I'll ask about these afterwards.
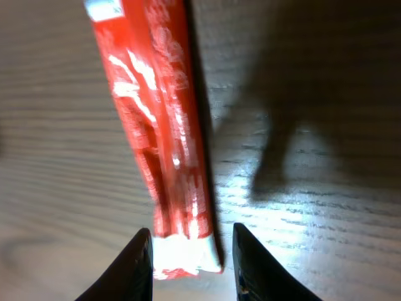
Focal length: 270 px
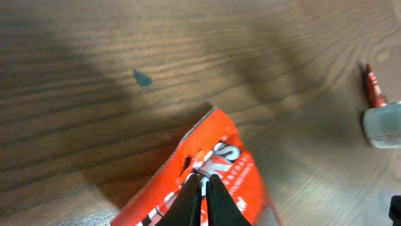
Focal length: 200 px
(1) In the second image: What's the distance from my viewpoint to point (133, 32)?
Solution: About 165 millimeters.
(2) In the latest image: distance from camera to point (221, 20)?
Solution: About 219 millimeters.
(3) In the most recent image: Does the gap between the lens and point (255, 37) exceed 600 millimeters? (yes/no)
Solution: No.
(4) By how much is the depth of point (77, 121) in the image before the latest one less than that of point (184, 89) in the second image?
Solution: 62 millimeters.
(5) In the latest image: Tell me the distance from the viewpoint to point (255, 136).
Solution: About 213 millimeters.
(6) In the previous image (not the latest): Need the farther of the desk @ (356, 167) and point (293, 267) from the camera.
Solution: Point (293, 267).
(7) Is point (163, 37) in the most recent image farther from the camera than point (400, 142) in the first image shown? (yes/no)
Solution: Yes.
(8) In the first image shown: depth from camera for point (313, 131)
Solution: About 85 millimeters.
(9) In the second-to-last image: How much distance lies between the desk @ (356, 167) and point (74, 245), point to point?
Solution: About 163 millimeters.
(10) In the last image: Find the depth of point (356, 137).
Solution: About 326 millimeters.
